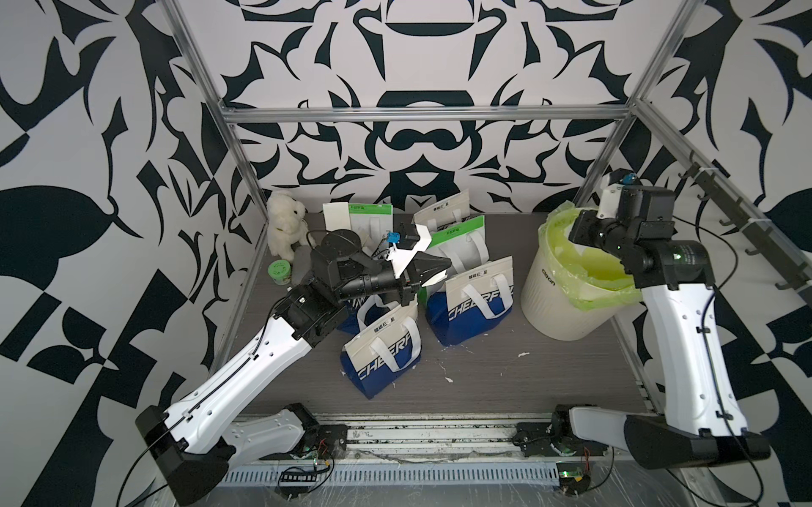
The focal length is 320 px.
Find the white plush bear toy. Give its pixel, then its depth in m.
(287, 225), 0.975 m
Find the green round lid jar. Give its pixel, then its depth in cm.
(280, 272), 100.8 cm
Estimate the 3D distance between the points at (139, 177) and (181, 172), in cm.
13.6
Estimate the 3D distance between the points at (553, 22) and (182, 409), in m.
1.075
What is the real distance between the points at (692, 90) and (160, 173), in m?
1.262
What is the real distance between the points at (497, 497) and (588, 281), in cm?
50.0
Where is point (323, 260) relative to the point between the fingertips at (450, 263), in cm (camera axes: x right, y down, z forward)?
-19.1, -1.1, -12.9
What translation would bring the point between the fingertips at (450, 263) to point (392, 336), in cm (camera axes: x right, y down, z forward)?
-11.0, 16.6, 13.3
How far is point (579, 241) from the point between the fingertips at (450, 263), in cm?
25.5
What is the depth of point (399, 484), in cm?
69.9
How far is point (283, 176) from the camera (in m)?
1.156
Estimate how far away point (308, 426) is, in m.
0.644
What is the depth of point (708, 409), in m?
0.376
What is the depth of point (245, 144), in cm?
105.6
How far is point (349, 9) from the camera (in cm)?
77.3
